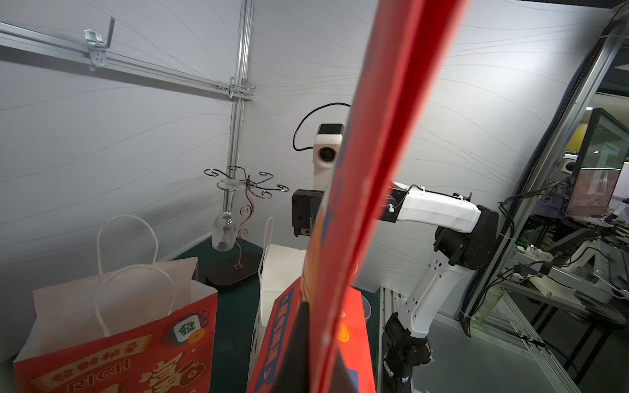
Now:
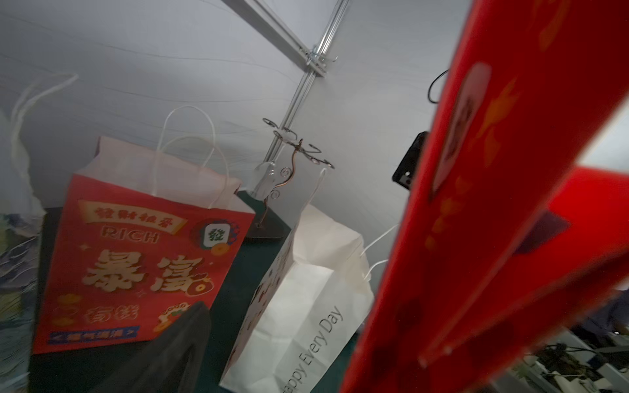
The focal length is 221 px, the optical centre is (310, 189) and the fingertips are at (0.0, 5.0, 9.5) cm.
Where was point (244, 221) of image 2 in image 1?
[209, 303]
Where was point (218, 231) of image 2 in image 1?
[187, 325]
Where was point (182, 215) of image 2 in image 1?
[144, 333]
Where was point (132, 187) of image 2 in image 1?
[81, 341]
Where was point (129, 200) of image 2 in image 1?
[83, 353]
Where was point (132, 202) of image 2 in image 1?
[87, 352]
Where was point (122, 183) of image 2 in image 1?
[69, 343]
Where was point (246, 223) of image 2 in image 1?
[212, 304]
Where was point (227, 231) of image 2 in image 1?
[196, 319]
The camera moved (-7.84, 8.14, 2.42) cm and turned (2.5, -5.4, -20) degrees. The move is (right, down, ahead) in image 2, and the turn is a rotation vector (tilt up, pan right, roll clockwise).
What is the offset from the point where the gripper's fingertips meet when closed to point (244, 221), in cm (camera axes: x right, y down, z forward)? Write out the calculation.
In image 1: (209, 303)
Lens distortion: small, but non-square pixels can throw off triangulation
Depth ≈ 33.7 cm
Right of the camera ≈ -10.1 cm
Down from the camera ≈ 4.5 cm
From the fingertips = (right, down, depth) − fingertips = (-10.1, 4.5, 33.7) − (0.0, 5.0, 9.5) = (-10.1, -0.5, 24.2) cm
Between the fingers? no
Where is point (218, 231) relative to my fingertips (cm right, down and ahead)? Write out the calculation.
In image 1: (187, 325)
Lens distortion: small, but non-square pixels can throw off triangulation
Depth ≈ 32.6 cm
Right of the camera ≈ -13.7 cm
Down from the camera ≈ 5.8 cm
From the fingertips = (right, down, depth) − fingertips = (-13.7, 5.8, 32.6) − (0.0, 5.0, 9.5) = (-13.7, 0.8, 23.1) cm
Between the fingers? no
